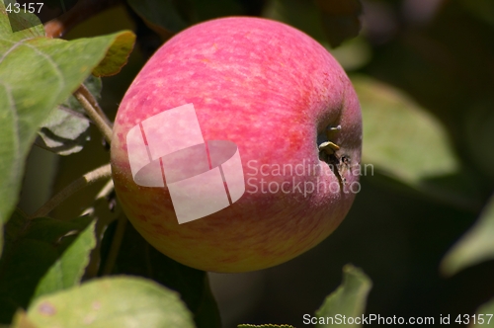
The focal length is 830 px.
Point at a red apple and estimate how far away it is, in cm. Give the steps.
Pixel: (264, 131)
Edge pixels: (173, 258), (303, 35)
Span in the image = sqrt((303 - 173)**2 + (258 - 35)**2) = 258 px
Physical span ~ 6.9 cm
Distance from the camera = focal length * physical span / span in the image = 830 * 6.9 / 258 = 22.2 cm
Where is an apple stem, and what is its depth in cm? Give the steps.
Pixel: (73, 190)
Edge pixels: (29, 217), (110, 166)
Span in the image = sqrt((110 - 29)**2 + (217 - 166)**2) = 96 px
Physical span ~ 2.7 cm
Distance from the camera = focal length * physical span / span in the image = 830 * 2.7 / 96 = 23.3 cm
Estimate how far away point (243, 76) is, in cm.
21.8
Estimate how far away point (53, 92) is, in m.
0.194
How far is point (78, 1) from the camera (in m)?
0.264
